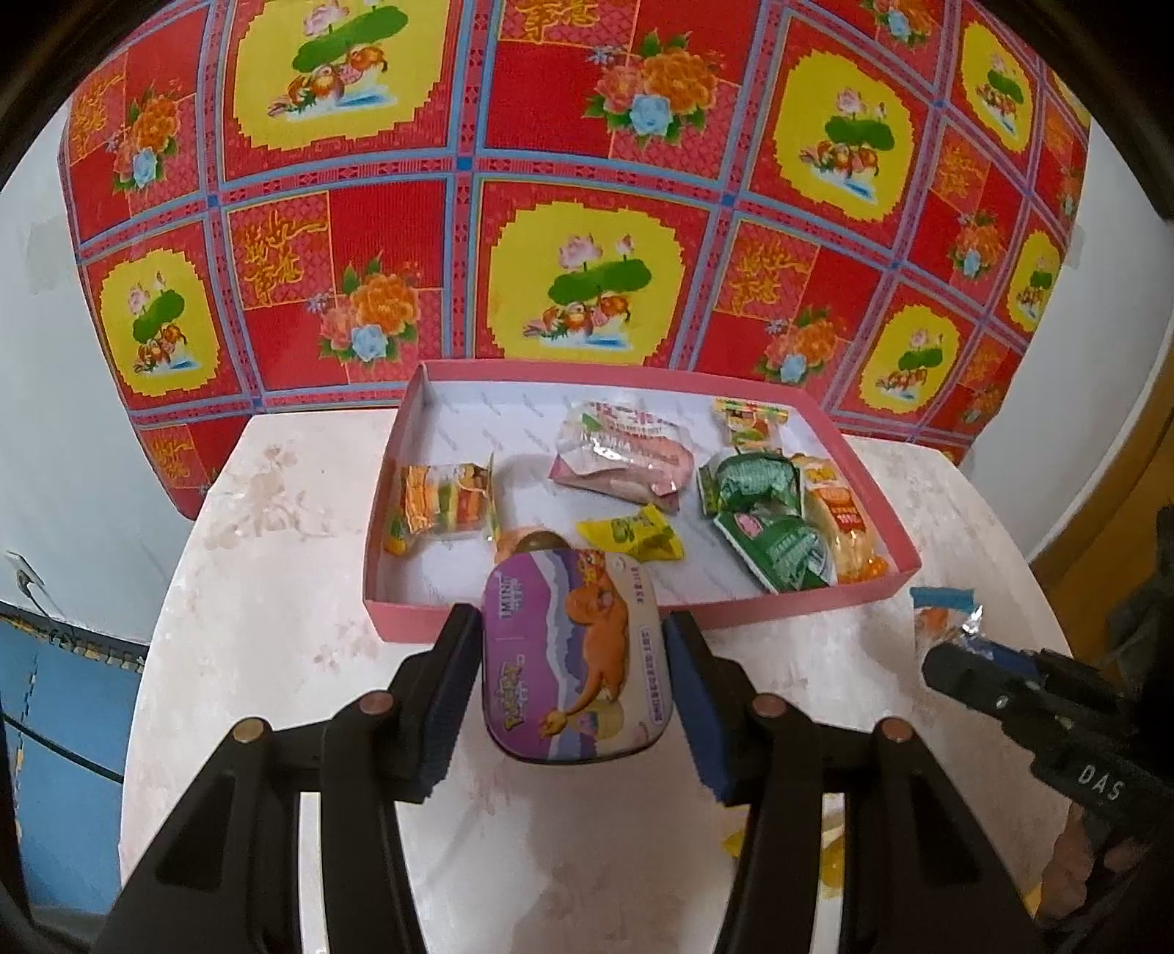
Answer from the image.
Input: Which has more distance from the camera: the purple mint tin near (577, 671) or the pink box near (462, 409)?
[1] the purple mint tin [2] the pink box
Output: [2]
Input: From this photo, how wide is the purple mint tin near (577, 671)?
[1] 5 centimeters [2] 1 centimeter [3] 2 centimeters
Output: [1]
